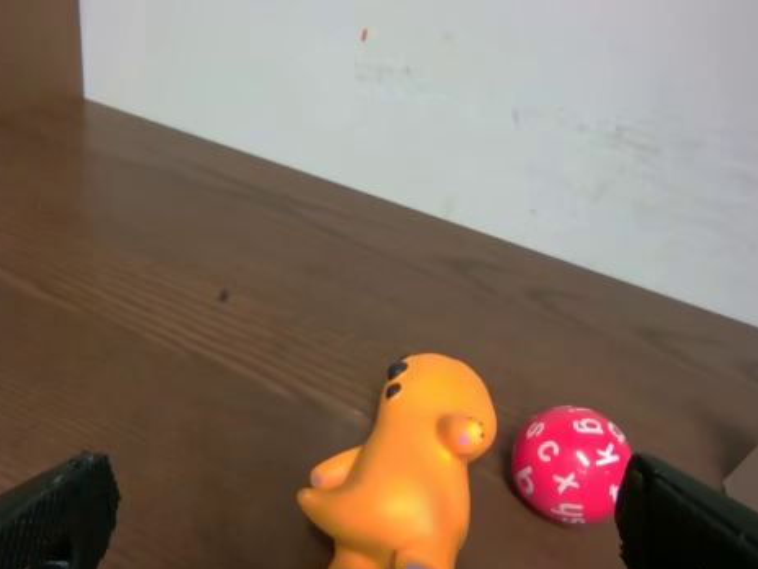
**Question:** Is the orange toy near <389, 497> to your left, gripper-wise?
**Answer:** No.

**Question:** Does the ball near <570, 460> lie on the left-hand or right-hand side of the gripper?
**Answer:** Right.

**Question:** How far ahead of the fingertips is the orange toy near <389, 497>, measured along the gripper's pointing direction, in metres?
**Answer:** 0.091 metres.

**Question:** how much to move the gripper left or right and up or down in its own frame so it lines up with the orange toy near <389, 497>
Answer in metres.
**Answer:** Right 0.013 metres / down 0.101 metres.

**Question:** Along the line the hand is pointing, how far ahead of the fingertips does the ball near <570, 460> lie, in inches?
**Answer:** 5.6 inches.

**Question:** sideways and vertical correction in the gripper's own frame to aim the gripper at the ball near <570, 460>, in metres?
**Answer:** Right 0.113 metres / down 0.130 metres.

